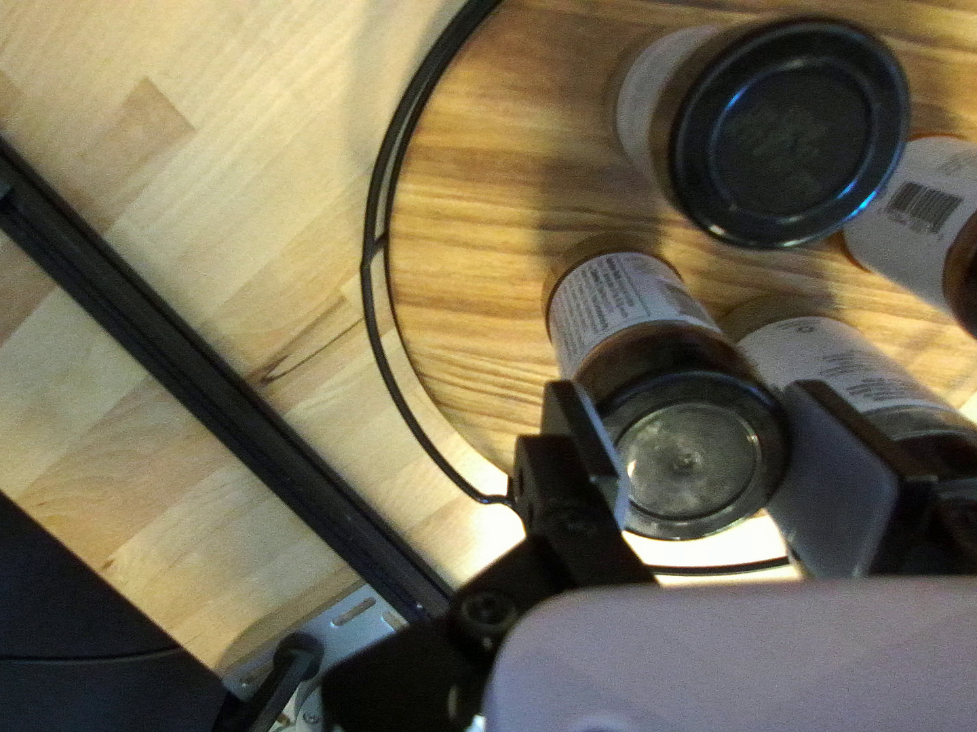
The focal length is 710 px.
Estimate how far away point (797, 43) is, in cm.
13.2
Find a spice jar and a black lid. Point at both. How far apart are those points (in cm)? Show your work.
Spice jar: at (950, 234), depth ≈ 17.2 cm
Black lid: at (788, 141), depth ≈ 13.9 cm
Difference in the image plane ≈ 5.9 cm
Depth difference = 17.2 − 13.9 = 3.3 cm
Total distance = √(difference in the image plane² + depth difference²) = √(5.9² + 3.3²) = 6.8 cm
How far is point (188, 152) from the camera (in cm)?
29.1
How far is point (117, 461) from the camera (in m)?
0.363
